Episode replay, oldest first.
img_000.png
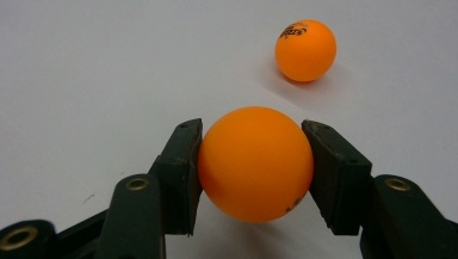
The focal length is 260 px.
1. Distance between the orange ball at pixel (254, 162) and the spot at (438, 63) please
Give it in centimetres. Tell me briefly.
Just about 21.5 centimeters.
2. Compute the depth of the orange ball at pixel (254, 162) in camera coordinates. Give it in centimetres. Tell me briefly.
Maybe 7.1 centimeters.
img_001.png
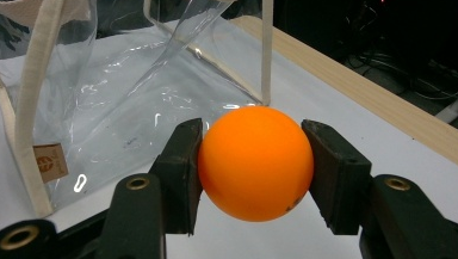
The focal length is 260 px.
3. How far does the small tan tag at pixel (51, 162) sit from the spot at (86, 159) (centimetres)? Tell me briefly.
Approximately 4.8 centimeters.
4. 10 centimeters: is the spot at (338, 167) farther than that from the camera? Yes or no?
no
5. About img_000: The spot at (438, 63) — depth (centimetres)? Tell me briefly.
20.2 centimeters.
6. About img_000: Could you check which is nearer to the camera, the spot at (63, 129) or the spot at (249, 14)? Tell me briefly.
The spot at (63, 129) is the nearer one.
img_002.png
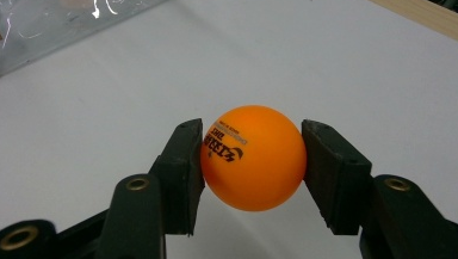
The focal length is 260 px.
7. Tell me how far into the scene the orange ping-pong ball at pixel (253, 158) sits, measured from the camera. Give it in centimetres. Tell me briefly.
Around 8.2 centimeters.
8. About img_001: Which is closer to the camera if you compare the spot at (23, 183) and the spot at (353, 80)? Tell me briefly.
It's the spot at (23, 183).
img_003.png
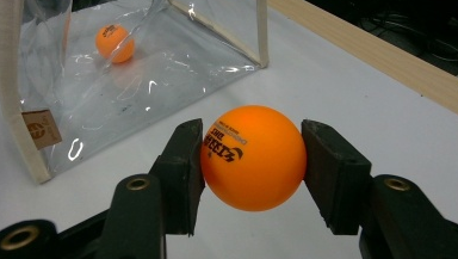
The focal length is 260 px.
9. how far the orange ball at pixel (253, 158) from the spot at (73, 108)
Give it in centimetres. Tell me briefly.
Best guess: 24.5 centimeters.
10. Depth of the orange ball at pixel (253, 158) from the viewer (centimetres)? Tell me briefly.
The camera is 8.2 centimeters from the orange ball at pixel (253, 158).
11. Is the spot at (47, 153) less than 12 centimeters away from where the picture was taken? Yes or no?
no
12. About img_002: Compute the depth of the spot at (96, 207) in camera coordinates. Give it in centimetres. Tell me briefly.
15.5 centimeters, roughly.
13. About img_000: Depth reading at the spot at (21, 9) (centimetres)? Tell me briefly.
21.7 centimeters from the camera.
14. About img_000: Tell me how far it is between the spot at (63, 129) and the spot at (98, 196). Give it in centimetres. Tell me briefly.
5.0 centimeters
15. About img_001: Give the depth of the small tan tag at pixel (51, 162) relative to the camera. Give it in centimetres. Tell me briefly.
I'd say 19.9 centimeters.
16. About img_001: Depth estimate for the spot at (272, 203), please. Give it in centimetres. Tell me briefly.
Roughly 7.7 centimeters.
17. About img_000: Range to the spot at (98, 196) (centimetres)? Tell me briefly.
Somewhere near 13.0 centimeters.
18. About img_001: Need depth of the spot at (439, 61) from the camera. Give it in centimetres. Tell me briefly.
Looks like 153.4 centimeters.
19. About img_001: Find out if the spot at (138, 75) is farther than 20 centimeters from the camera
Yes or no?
yes
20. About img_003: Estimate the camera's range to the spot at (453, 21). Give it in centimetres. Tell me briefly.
It's 144.3 centimeters away.
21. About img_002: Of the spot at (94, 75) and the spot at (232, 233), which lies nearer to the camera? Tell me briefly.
I'd say the spot at (232, 233).
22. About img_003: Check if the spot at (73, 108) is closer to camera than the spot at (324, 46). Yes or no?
yes
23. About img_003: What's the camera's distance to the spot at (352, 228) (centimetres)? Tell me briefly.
The depth is 7.8 centimeters.
